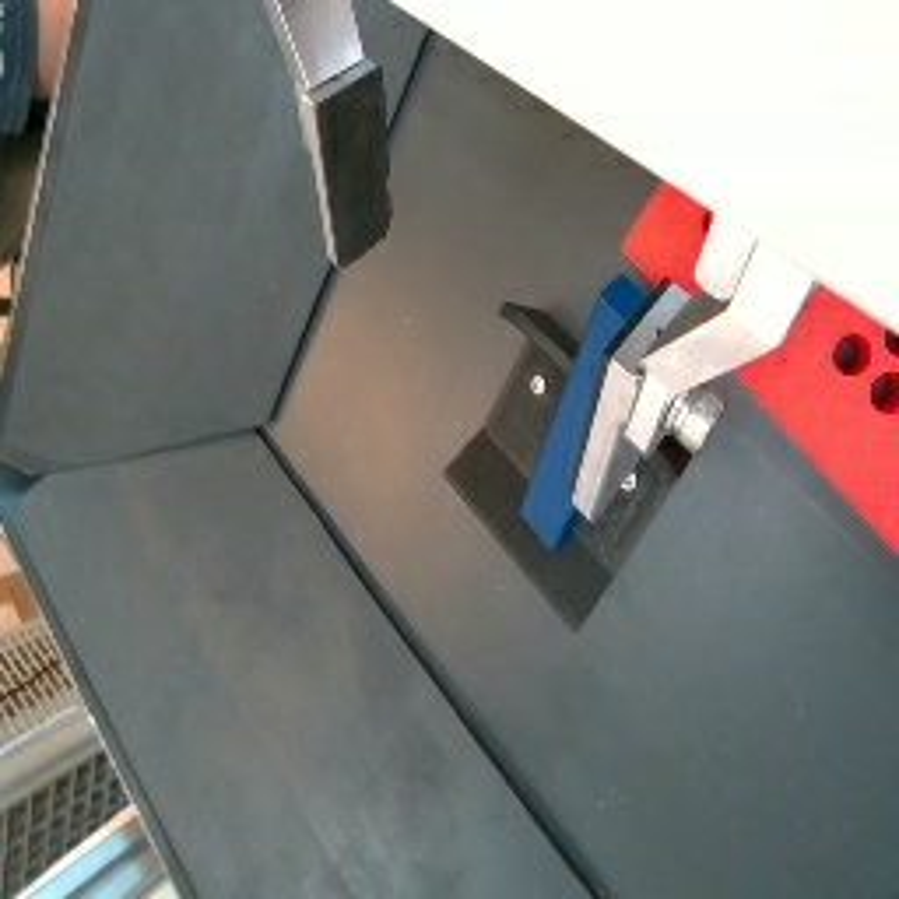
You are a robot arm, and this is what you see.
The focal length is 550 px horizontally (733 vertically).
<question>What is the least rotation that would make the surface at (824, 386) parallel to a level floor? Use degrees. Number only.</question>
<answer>0</answer>
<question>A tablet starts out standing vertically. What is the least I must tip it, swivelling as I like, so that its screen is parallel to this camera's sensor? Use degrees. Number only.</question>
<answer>61</answer>
